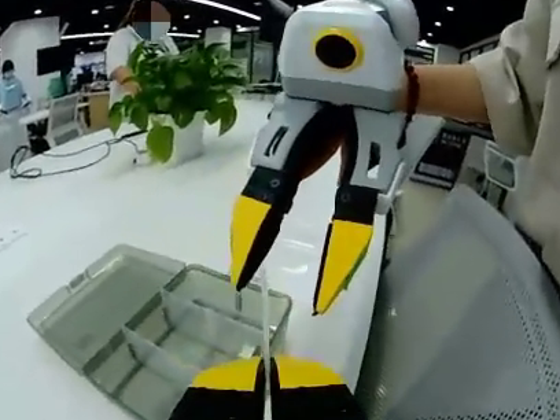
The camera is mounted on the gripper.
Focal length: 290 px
<question>please estimate depth for pixel (147, 376)
Report lengths in cm.</question>
<answer>I'd estimate 20.7 cm.</answer>
<question>please estimate depth for pixel (459, 202)
Report lengths in cm.</question>
<answer>I'd estimate 27.7 cm.</answer>
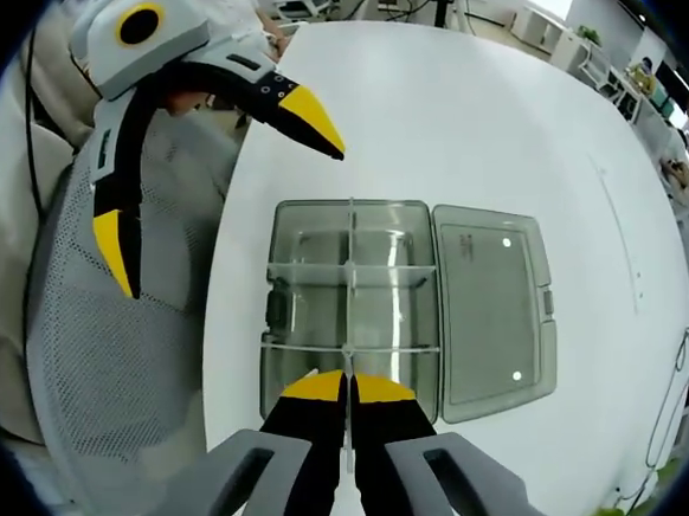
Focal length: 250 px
<question>please estimate depth for pixel (503, 420)
Report lengths in cm.</question>
<answer>I'd estimate 15.7 cm.</answer>
<question>please estimate depth for pixel (431, 127)
Report lengths in cm.</question>
<answer>I'd estimate 26.8 cm.</answer>
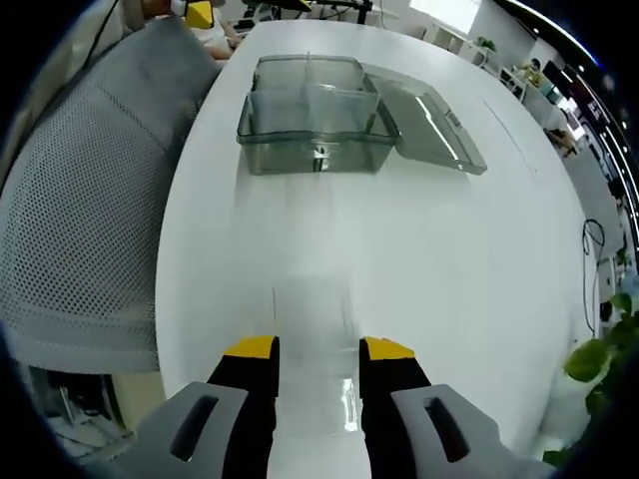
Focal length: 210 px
<question>please estimate depth for pixel (274, 358)
Report lengths in cm.</question>
<answer>I'd estimate 8.6 cm.</answer>
<question>please estimate depth for pixel (478, 358)
Report lengths in cm.</question>
<answer>I'd estimate 12.7 cm.</answer>
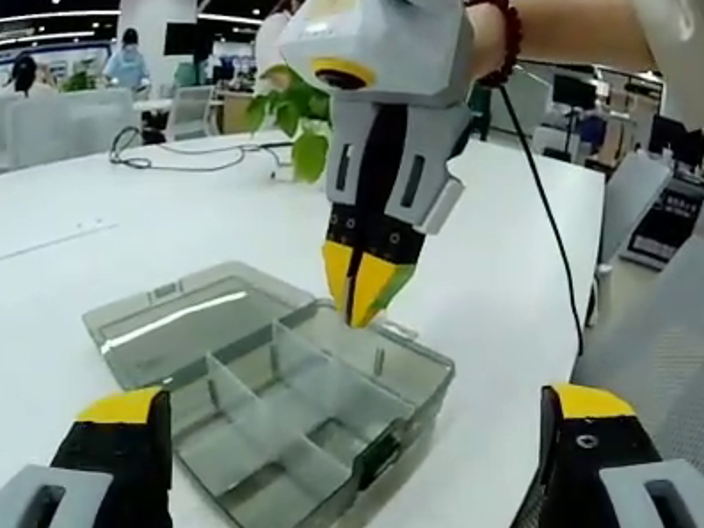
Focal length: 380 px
<question>please estimate depth for the box seen at (427, 372)
Report lengths in cm.</question>
<answer>I'd estimate 23.6 cm.</answer>
<question>please estimate depth for pixel (477, 456)
Report lengths in cm.</question>
<answer>I'd estimate 21.3 cm.</answer>
